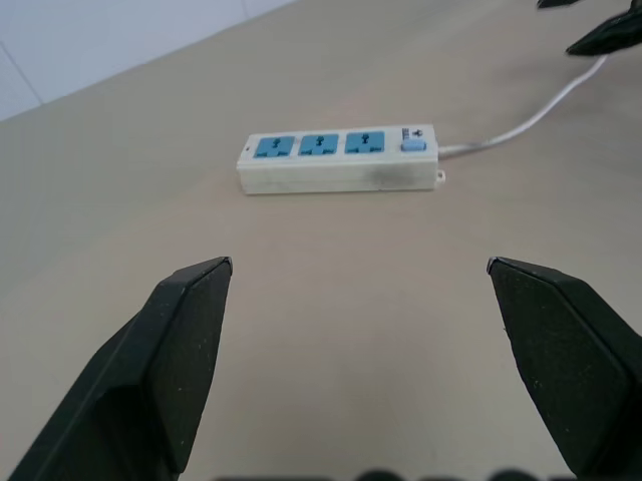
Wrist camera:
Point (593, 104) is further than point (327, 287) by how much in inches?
3.8
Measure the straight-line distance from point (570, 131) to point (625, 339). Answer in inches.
14.2
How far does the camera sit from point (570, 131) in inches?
13.9
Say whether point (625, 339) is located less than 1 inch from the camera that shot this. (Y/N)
N
